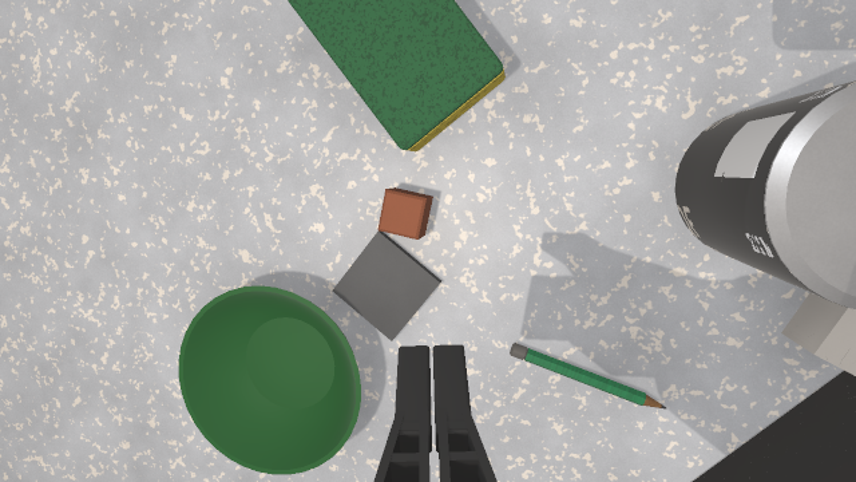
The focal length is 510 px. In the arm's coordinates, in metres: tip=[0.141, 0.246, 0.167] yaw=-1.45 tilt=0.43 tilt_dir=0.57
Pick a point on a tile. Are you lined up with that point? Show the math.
Tile: at (387, 285)
Spot straight below the gripper: (479, 262)
Error right in the picture: about -0.054 m
Error up in the picture: about -0.013 m
Picture right, in the arm's axes = (cos(yaw), sin(yaw)) = (cos(-1.45), sin(-1.45)) = (0.121, -0.993)
Picture up, in the arm's axes = (-sin(yaw), cos(yaw)) = (0.993, 0.121)
Move = error right * picture right + error up * picture up = -0.054 * (0.121, -0.993) + (-0.013) * (0.993, 0.121) = (-0.019, 0.052) m
New position = tip + move = (0.141, 0.246) + (-0.019, 0.052) = (0.122, 0.298) m
Length of the move = sqrt((-0.019)^2 + 0.052^2) = 0.055 m
Lined up (within 0.02 m)? 0.055 >= 0.02, so no
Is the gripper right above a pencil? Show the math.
Pencil: at (583, 376)
Spot straight below the gripper: (479, 262)
Error right in the picture: about 0.057 m
Error up in the picture: about -0.062 m
Picture right, in the arm's axes = (cos(yaw), sin(yaw)) = (cos(-1.45), sin(-1.45)) = (0.121, -0.993)
Picture up, in the arm's axes = (-sin(yaw), cos(yaw)) = (0.993, 0.121)
Move = error right * picture right + error up * picture up = 0.057 * (0.121, -0.993) + (-0.062) * (0.993, 0.121) = (-0.055, -0.064) m
New position = tip + move = (0.141, 0.246) + (-0.055, -0.064) = (0.086, 0.182) m
Length of the move = sqrt((-0.055)^2 + (-0.064)^2) = 0.084 m
Lined up (within 0.02 m)? 0.084 >= 0.02, so no
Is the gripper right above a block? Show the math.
Block: at (405, 213)
Spot straight below the gripper: (479, 262)
Error right in the picture: about -0.037 m
Error up in the picture: about 0.031 m
Picture right, in the arm's axes = (cos(yaw), sin(yaw)) = (cos(-1.45), sin(-1.45)) = (0.121, -0.993)
Picture up, in the arm's axes = (-sin(yaw), cos(yaw)) = (0.993, 0.121)
Move = error right * picture right + error up * picture up = -0.037 * (0.121, -0.993) + 0.031 * (0.993, 0.121) = (0.026, 0.040) m
New position = tip + move = (0.141, 0.246) + (0.026, 0.040) = (0.167, 0.286) m
Length of the move = sqrt(0.026^2 + 0.040^2) = 0.048 m
Lined up (within 0.02 m)? 0.048 >= 0.02, so no
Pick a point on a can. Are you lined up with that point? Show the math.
Can: at (780, 190)
Spot straight below the gripper: (479, 262)
Error right in the picture: about 0.104 m
Error up in the picture: about 0.044 m
Picture right, in the arm's axes = (cos(yaw), sin(yaw)) = (cos(-1.45), sin(-1.45)) = (0.121, -0.993)
Picture up, in the arm's axes = (-sin(yaw), cos(yaw)) = (0.993, 0.121)
Move = error right * picture right + error up * picture up = 0.104 * (0.121, -0.993) + 0.044 * (0.993, 0.121) = (0.056, -0.098) m
New position = tip + move = (0.141, 0.246) + (0.056, -0.098) = (0.197, 0.148) m
Length of the move = sqrt(0.056^2 + (-0.098)^2) = 0.113 m
Lined up (within 0.02 m)? 0.113 >= 0.02, so no
